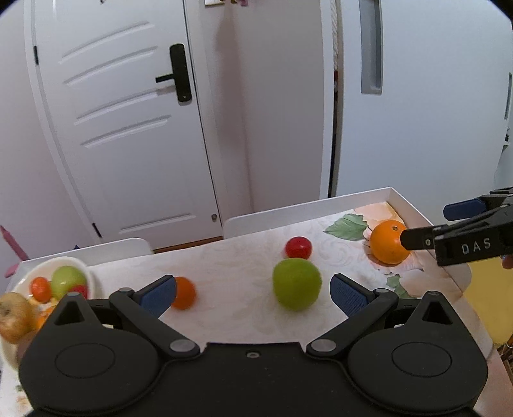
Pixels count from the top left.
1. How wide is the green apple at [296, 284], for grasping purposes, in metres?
0.049 m
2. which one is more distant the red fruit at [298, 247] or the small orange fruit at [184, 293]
the red fruit
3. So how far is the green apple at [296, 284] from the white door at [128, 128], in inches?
42.8 in
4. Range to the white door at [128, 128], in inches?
37.4 in
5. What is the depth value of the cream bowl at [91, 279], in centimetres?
24.5 cm
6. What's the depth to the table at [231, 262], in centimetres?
29.9 cm
